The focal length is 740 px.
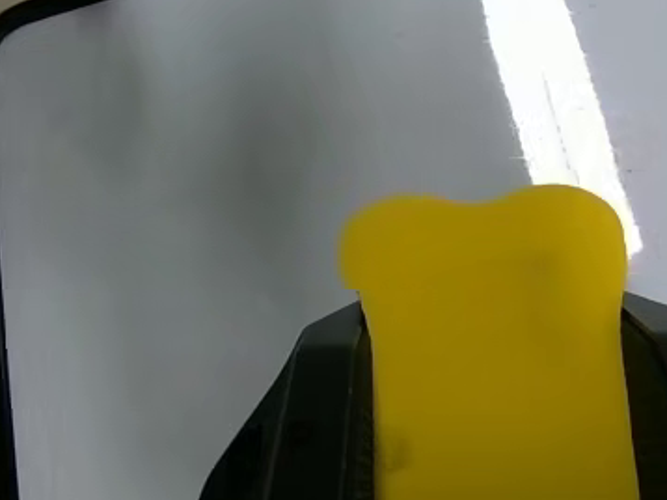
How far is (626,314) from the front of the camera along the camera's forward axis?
0.268 ft

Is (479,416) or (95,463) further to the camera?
(95,463)

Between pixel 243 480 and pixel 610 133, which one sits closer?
pixel 243 480

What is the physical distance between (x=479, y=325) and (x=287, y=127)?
5.4cm

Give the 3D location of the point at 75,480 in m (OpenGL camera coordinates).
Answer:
(-0.039, -0.035, -0.116)

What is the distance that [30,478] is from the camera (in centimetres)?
11.8

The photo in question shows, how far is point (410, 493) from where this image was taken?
74 millimetres

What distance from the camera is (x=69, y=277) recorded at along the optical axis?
12.2 cm

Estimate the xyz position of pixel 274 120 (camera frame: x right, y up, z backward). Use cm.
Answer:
(-0.9, 2.1, -12.1)

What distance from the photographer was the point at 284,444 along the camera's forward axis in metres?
0.068

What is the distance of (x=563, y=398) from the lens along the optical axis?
0.250ft

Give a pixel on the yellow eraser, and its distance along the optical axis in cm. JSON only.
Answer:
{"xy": [489, 428], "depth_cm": 7.6}

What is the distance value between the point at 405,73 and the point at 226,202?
35 millimetres

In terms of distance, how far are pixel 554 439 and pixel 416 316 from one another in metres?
0.020

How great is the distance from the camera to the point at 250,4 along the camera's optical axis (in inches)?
4.87

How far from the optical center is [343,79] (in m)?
0.120

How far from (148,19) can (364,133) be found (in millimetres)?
42
